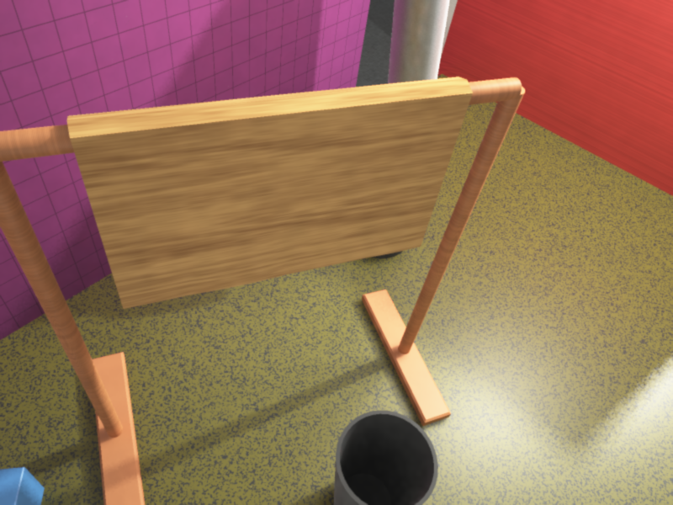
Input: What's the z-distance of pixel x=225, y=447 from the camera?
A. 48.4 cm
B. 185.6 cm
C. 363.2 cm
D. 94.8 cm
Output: A. 48.4 cm
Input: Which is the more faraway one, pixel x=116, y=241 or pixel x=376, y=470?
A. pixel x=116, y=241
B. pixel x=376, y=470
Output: B. pixel x=376, y=470
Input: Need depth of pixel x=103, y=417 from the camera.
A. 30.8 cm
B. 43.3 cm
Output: B. 43.3 cm
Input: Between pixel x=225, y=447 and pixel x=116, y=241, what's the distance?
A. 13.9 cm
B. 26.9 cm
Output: B. 26.9 cm
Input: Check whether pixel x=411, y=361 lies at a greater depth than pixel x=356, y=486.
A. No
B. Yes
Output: B. Yes
